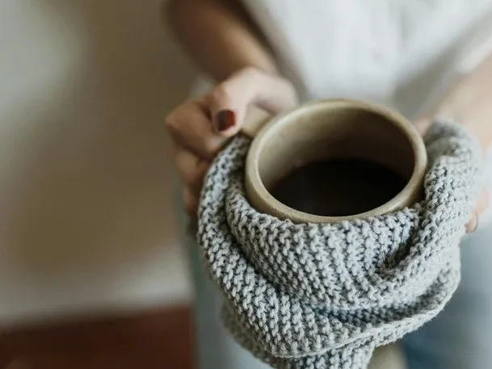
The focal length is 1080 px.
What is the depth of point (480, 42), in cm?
69.2
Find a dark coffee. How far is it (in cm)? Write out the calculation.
Position in the image: (338, 186)
Endpoints: (271, 191), (405, 182)
Span in pixels = √((405 - 271)² + (191 - 182)²) = 134 px
Real span ≈ 7.5 cm
Depth = focal length · real span / span in pixels = 1080 · 7.5 / 134 = 60.4 cm
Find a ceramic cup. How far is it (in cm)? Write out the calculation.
Position in the image: (330, 143)
Endpoints: (248, 154), (424, 148)
Span in pixels = √((424 - 248)² + (154 - 148)²) = 176 px
Real span ≈ 9.6 cm
Depth = focal length · real span / span in pixels = 1080 · 9.6 / 176 = 58.9 cm
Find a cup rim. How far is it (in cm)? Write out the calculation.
Position in the image: (335, 105)
Endpoints: (245, 168), (426, 153)
Span in pixels = √((426 - 245)² + (168 - 153)²) = 182 px
Real span ≈ 9.5 cm
Depth = focal length · real span / span in pixels = 1080 · 9.5 / 182 = 56.4 cm
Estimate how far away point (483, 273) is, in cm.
71.5
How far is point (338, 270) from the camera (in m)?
0.529
